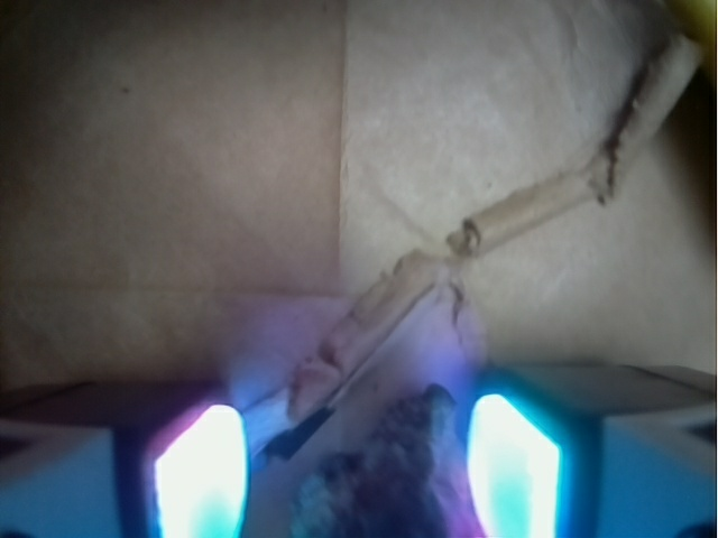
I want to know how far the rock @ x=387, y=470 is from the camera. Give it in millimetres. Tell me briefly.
The distance between the lens and the rock @ x=387, y=470 is 63 millimeters.
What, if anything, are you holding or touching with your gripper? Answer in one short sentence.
A dark, rough lump is between your fingers, but it isn't clear whether you are touching it.
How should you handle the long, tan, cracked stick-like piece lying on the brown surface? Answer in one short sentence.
Pick it up gently with light pressure, since it looks brittle and could break apart.
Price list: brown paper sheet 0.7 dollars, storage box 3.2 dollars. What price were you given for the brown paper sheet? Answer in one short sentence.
The brown paper sheet costs 0.7 dollars.
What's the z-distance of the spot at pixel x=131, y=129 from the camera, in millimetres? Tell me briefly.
Relative to the camera, the spot at pixel x=131, y=129 sits at a depth of 59 millimeters.
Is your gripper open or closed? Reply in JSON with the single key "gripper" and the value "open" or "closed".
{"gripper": "open"}
